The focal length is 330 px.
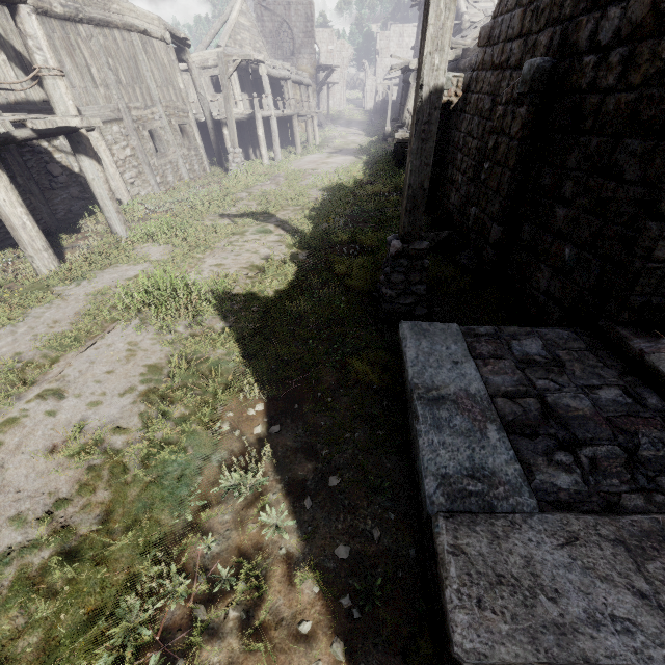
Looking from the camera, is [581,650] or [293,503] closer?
[581,650]

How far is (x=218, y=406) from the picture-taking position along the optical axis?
3.81 m

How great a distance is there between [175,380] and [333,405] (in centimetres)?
194

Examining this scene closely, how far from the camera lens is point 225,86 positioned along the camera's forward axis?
14.6 metres

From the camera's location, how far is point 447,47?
3.68 meters

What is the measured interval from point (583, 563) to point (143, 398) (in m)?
4.09

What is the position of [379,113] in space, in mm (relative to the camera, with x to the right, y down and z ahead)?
(7629, -35296, 53656)

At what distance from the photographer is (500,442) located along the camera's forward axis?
2699mm

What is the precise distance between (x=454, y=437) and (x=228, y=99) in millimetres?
17565

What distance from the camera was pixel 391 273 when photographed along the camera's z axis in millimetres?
5039

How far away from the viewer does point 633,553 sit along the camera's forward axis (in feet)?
6.57

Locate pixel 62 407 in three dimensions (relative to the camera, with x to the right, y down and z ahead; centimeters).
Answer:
(-298, 83, 368)

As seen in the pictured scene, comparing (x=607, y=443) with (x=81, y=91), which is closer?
(x=607, y=443)

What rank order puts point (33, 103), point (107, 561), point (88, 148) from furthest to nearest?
point (33, 103) > point (88, 148) > point (107, 561)

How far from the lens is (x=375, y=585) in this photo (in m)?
2.48

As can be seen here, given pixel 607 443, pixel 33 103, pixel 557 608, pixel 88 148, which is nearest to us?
pixel 557 608

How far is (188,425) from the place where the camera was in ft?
11.5

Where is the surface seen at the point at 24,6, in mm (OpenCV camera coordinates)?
(-5874, -6211, 6340)

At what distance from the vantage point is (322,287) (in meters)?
6.43

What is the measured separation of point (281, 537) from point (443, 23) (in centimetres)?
535

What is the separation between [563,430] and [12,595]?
171 inches

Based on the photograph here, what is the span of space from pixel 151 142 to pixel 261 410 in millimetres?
13734

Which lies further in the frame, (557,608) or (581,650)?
(557,608)
